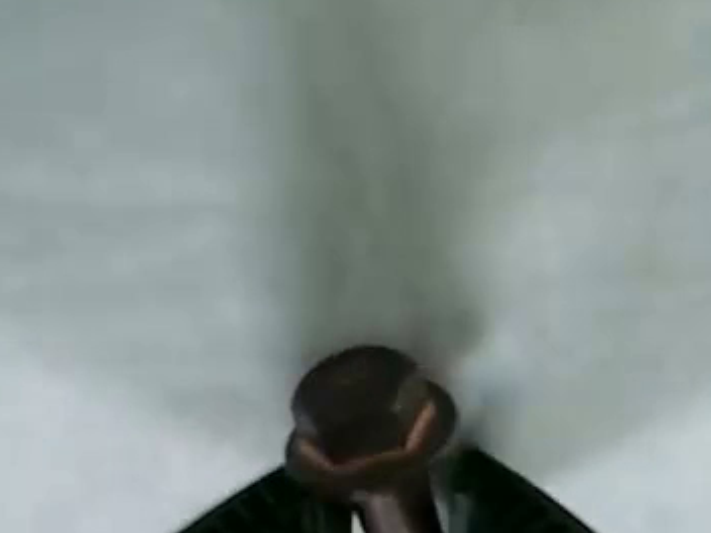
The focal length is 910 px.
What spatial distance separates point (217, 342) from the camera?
0.441ft

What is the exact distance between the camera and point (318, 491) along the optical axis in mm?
122

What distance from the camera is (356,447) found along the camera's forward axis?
121 millimetres

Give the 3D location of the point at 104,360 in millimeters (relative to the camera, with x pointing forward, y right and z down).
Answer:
(137, -37, 14)

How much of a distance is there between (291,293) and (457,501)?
0.037 m

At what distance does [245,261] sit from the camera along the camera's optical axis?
12.9 centimetres

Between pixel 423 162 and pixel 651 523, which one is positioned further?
pixel 651 523

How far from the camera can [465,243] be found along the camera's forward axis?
0.127 metres

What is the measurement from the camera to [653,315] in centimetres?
13.4

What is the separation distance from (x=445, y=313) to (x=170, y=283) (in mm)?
40

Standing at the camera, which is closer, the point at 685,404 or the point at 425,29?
the point at 425,29

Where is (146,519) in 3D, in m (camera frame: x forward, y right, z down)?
(0.149, -0.034, 0.042)

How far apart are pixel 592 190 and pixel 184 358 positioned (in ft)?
0.209

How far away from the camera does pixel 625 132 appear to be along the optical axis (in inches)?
4.78

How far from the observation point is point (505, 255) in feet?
0.424

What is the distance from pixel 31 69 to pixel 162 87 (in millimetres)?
17
